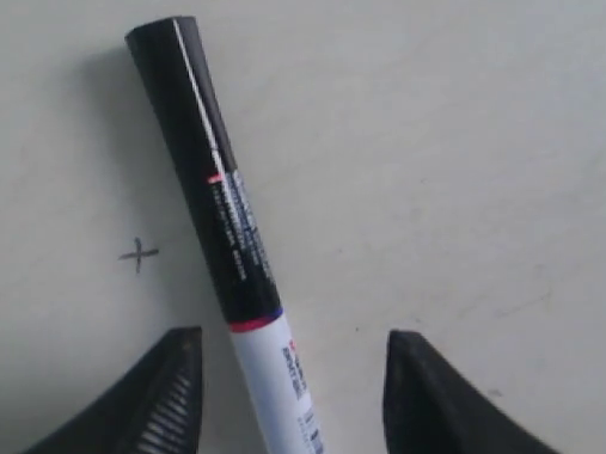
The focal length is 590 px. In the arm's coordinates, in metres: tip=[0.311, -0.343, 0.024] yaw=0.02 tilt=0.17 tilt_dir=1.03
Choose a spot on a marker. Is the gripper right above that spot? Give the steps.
Marker: at (167, 49)
Going straight down, the gripper lands at: (290, 321)
Error right in the picture ≈ -0.027 m
Error up in the picture ≈ 0.065 m
Picture right, in the arm's axes = (cos(yaw), sin(yaw)) = (cos(0.02), sin(0.02)) = (1.000, 0.020)
Picture up, in the arm's axes = (-sin(yaw), cos(yaw)) = (-0.020, 1.000)
Move = error right * picture right + error up * picture up = -0.027 * (1.000, 0.020) + 0.065 * (-0.020, 1.000) = (-0.028, 0.064) m
Goal = tip + move = (0.311, -0.343) + (-0.028, 0.064) = (0.283, -0.279) m
Distance to move = sqrt((-0.028)^2 + 0.064^2) = 0.070 m
Lined up (within 0.02 m)? 0.070 >= 0.02, so no
